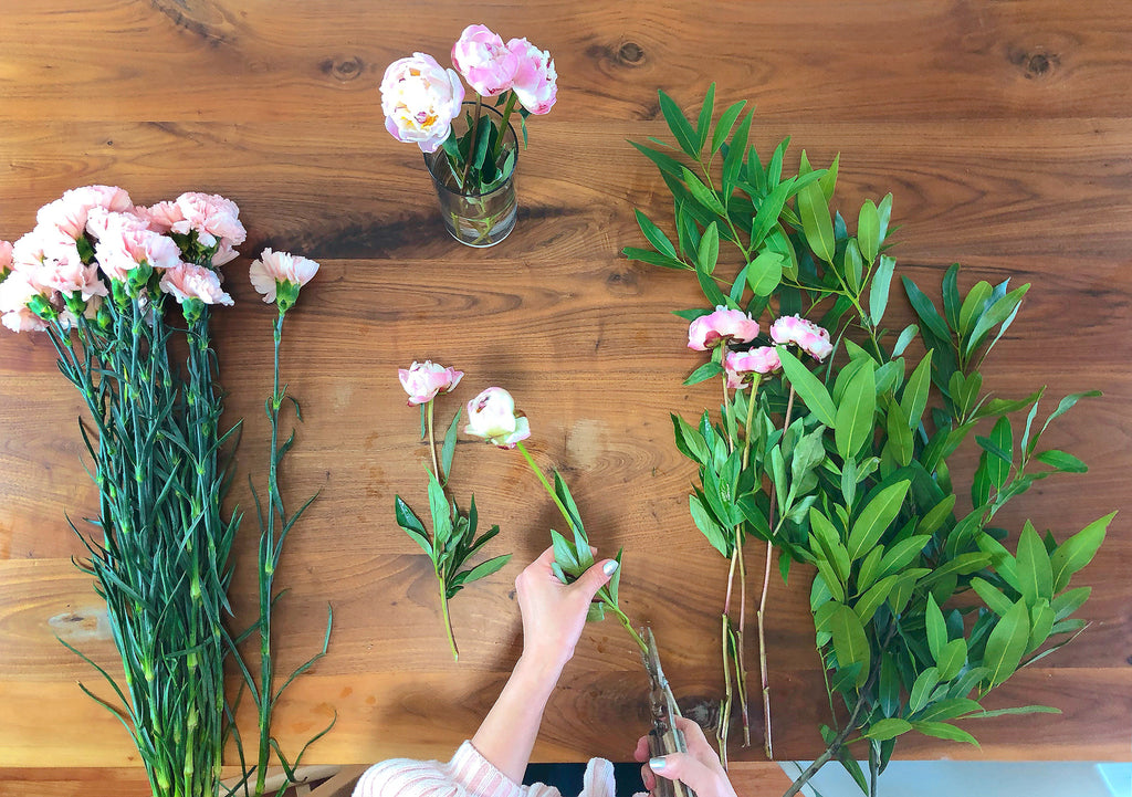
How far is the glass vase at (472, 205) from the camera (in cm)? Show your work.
Edge pixels: (463, 105), (506, 239)
Real size ≈ 18.1 cm
Size in pixels = sqrt((506 - 463)^2 + (239 - 105)^2) = 141 px
Focal length ≈ 740 px
Distance from the camera = focal length * real size / size in pixels = 740 * 18.1 / 141 = 95.0 cm
